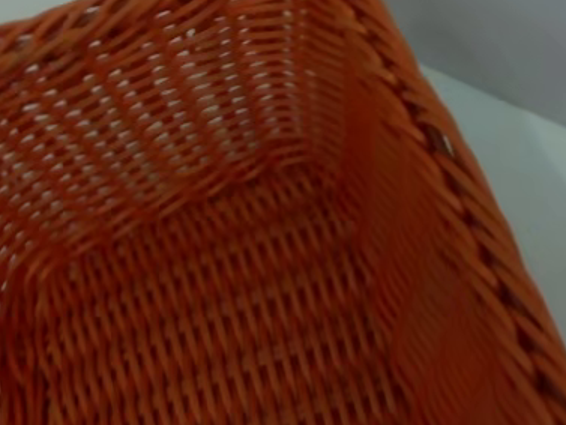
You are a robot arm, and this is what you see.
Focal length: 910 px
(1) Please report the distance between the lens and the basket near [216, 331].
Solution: 13.1 in.
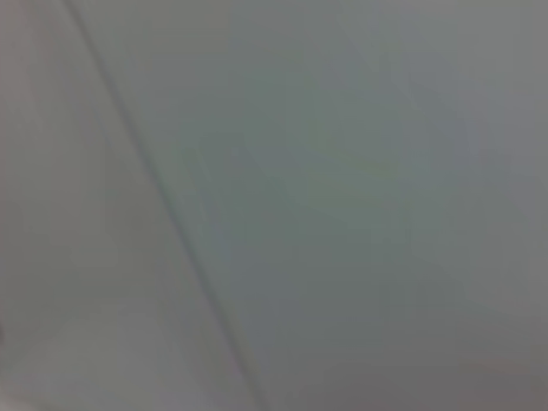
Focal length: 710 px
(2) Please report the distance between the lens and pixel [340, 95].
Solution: 12.2 in.
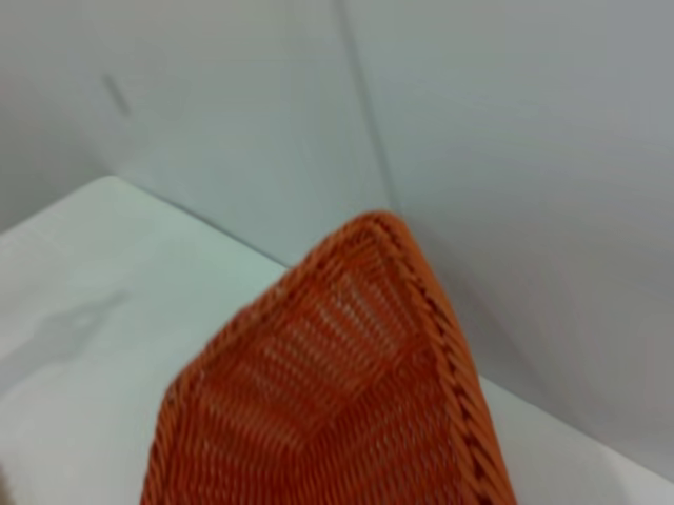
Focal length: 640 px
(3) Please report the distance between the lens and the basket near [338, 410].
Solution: 16.5 in.
